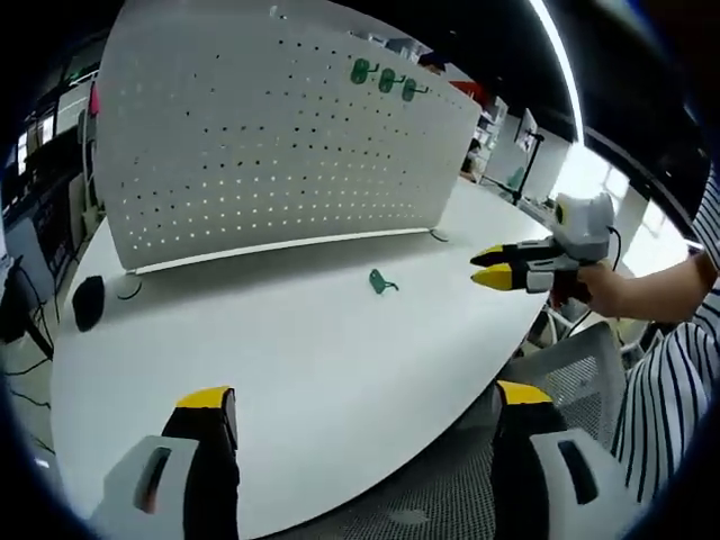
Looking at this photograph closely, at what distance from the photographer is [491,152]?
12.244 ft

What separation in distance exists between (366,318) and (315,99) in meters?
0.321

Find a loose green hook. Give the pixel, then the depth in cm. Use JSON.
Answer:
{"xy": [383, 281], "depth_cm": 36.6}

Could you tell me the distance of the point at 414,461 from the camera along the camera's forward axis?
192 mm

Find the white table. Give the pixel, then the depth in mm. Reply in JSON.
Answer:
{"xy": [281, 360], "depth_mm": 245}

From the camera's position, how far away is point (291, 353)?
0.838 feet

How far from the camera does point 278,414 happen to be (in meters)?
0.196

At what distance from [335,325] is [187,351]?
7.59 inches

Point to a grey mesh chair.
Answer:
(450,495)

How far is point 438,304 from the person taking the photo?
0.389 m

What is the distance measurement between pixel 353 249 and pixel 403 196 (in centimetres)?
16.2

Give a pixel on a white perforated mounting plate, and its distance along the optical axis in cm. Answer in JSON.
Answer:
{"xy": [281, 146], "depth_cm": 28.8}

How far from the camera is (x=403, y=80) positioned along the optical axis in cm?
29.4

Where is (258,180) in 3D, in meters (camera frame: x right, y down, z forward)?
(-0.150, -0.140, 0.303)

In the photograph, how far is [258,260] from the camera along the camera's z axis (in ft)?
1.192

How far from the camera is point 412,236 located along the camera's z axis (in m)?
0.564

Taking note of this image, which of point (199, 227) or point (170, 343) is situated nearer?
point (170, 343)

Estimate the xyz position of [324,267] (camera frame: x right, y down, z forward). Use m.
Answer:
(-0.062, -0.016, 0.391)

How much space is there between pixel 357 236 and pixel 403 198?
0.429 ft

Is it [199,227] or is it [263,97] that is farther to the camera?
[199,227]

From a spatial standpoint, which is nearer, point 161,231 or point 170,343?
point 170,343
